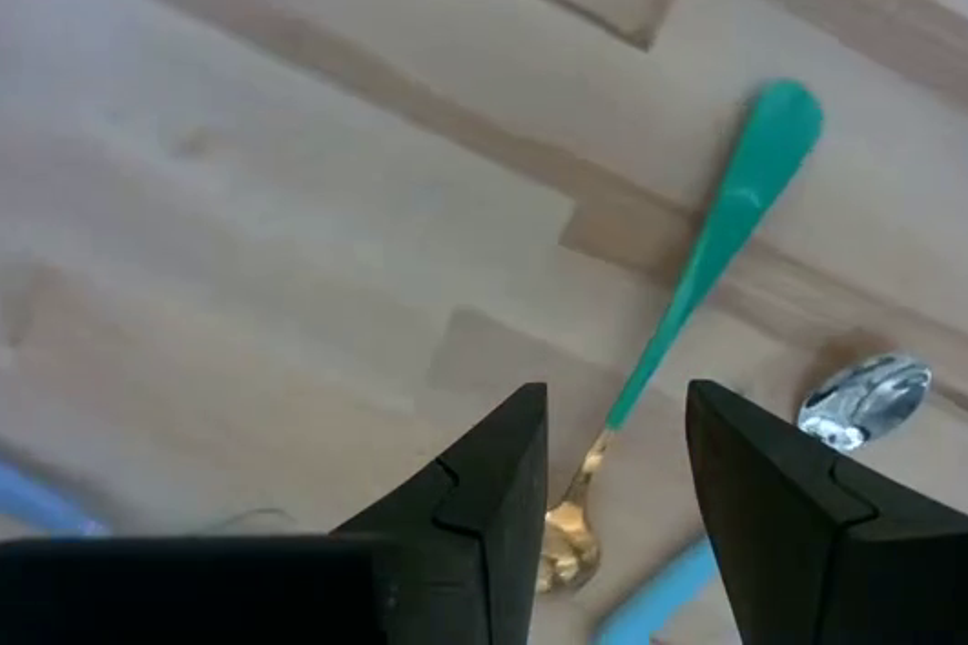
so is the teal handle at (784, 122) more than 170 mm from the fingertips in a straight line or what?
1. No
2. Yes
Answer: 1. No
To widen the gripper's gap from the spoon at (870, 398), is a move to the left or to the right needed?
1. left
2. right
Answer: 1. left
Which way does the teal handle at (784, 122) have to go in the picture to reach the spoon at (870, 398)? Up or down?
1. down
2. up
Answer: 1. down
